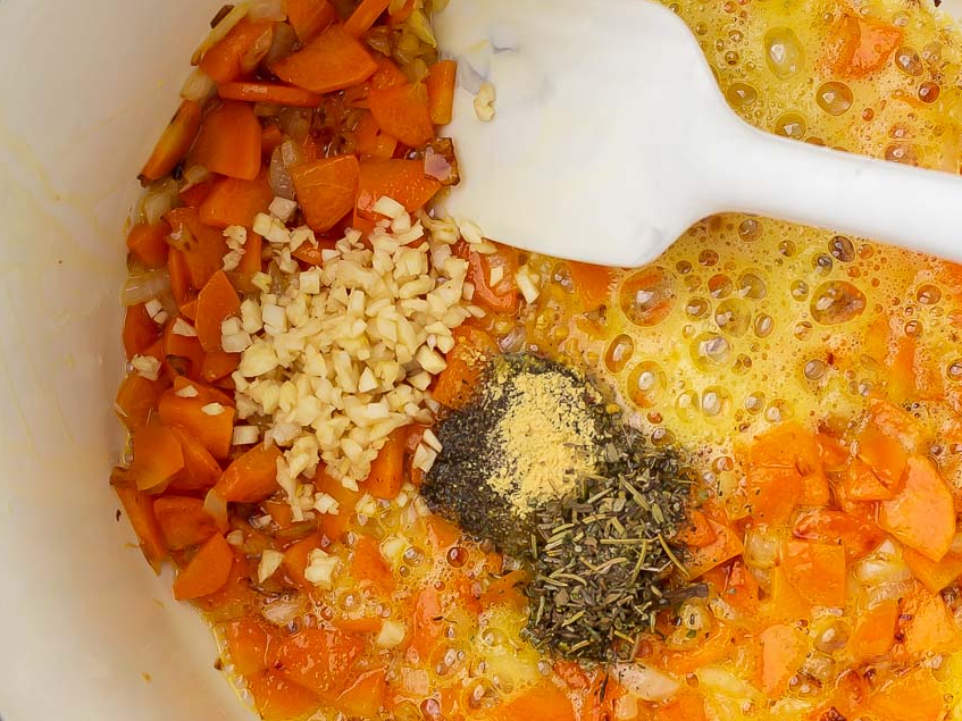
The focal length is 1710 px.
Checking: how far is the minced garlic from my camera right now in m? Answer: 0.396
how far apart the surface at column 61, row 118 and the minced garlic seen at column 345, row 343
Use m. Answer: 0.080
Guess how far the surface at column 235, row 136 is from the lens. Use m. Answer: 0.404
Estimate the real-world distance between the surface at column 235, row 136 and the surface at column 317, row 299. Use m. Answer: 0.043
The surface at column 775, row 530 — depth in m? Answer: 0.411
